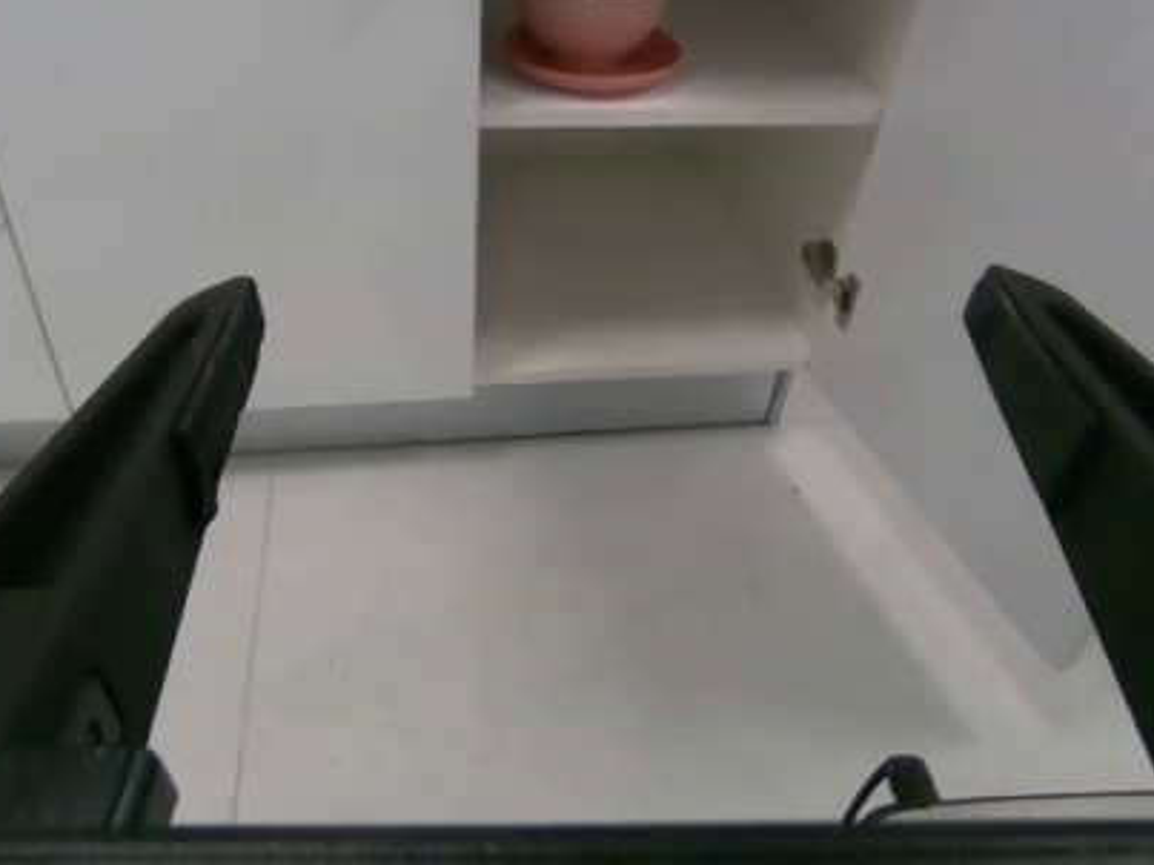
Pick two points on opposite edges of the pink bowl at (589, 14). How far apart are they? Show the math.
Physical size ≈ 12.8 cm
Endpoints: (522, 14), (662, 14)
Size in the image = 662 - 522 = 140 px
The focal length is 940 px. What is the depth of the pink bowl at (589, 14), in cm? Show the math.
Distance = focal length · physical size / size in the image = 940 · 12.8 / 140 = 85.9 cm
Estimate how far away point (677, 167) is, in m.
1.282
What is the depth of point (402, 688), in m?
0.831
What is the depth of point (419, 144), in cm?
80.6
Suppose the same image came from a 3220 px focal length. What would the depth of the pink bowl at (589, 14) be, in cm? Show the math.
Distance = focal length · physical size / size in the image = 3220 · 12.8 / 140 = 294.4 cm
